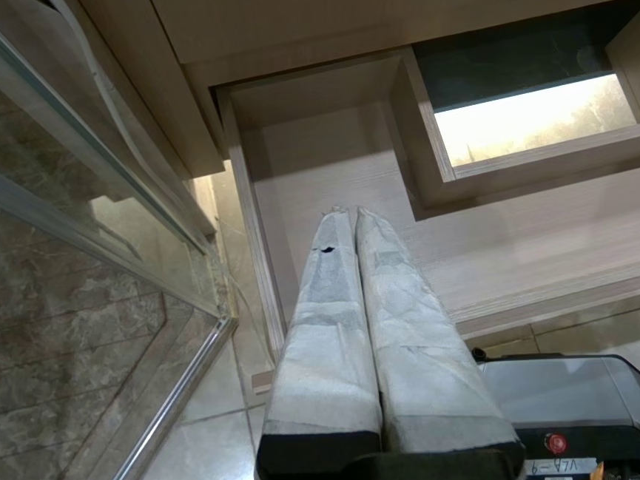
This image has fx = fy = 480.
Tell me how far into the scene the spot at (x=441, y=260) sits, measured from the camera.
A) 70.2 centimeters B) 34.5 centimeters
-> A) 70.2 centimeters
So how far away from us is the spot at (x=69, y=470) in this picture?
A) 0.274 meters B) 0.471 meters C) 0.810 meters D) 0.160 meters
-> C) 0.810 meters
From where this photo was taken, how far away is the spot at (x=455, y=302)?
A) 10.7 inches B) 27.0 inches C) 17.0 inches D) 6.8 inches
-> B) 27.0 inches
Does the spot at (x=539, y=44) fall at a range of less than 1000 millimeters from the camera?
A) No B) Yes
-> B) Yes
